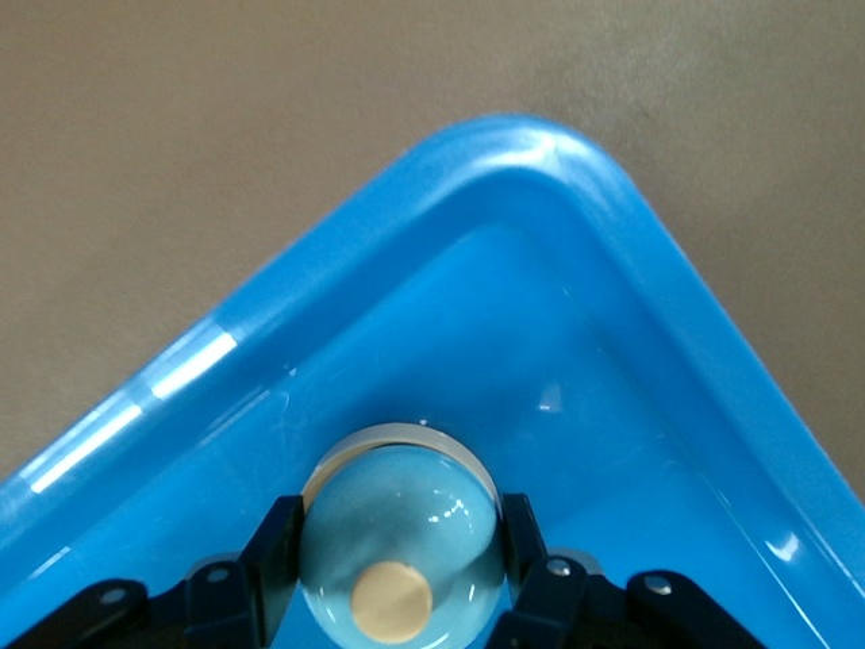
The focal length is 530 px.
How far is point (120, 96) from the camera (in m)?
0.155
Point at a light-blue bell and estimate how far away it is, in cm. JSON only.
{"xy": [399, 530], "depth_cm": 12.8}
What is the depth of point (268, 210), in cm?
15.8
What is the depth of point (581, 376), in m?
0.160
